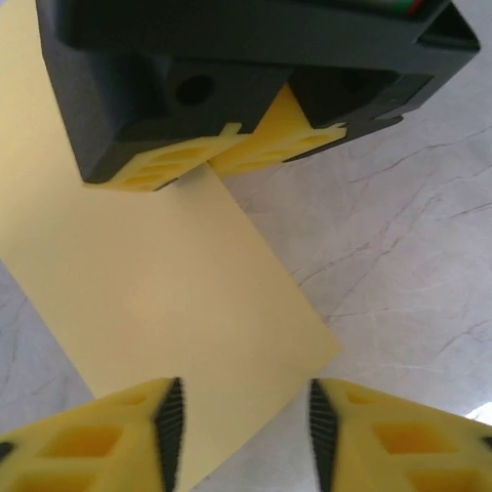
The depth of the paper at column 146, row 277 is 0.151 m.
To be in line with the paper at column 146, row 277, the fingertips should slide 0.037 m left.
